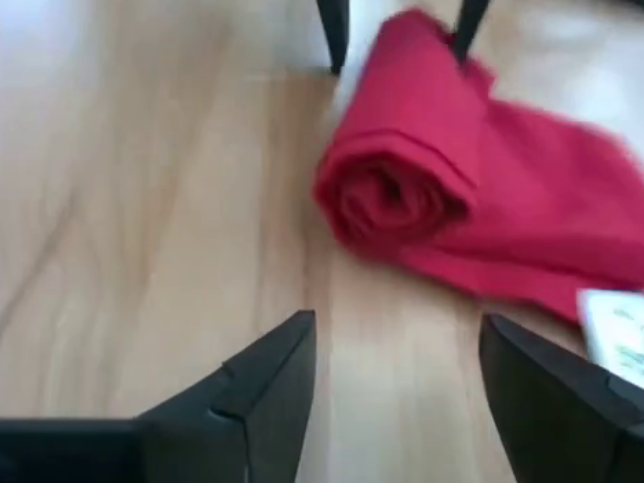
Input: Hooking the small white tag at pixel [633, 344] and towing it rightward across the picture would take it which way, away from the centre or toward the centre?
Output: away from the centre
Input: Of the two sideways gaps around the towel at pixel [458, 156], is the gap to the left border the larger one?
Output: yes
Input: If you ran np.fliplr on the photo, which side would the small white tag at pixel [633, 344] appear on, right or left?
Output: left
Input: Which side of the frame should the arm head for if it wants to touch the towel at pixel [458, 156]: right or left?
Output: right
